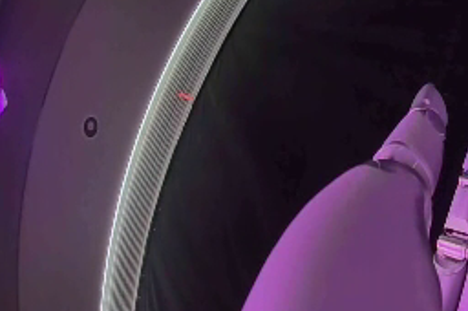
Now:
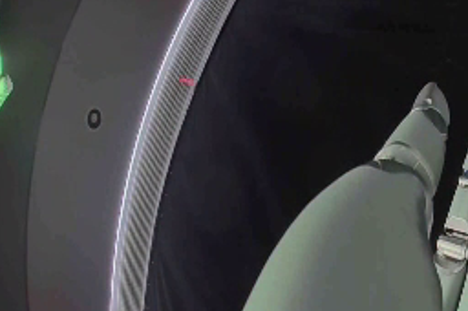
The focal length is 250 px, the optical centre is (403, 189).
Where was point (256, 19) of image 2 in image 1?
[256, 38]
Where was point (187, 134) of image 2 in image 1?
[183, 148]
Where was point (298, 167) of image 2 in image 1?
[292, 195]
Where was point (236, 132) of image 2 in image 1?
[232, 153]
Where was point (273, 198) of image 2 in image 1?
[266, 224]
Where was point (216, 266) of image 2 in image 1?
[208, 286]
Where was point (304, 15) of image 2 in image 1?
[303, 39]
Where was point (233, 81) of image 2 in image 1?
[230, 100]
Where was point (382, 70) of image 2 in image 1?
[379, 102]
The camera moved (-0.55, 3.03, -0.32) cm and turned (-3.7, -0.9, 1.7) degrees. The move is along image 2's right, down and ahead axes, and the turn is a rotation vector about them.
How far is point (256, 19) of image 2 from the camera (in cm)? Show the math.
Same point in image 1: (256, 38)
Lens distortion: too large to triangulate
Estimated depth ≈ 94.4 cm
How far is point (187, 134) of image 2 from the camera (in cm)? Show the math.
Same point in image 1: (183, 148)
Lens distortion: too large to triangulate
Estimated depth ≈ 98.6 cm
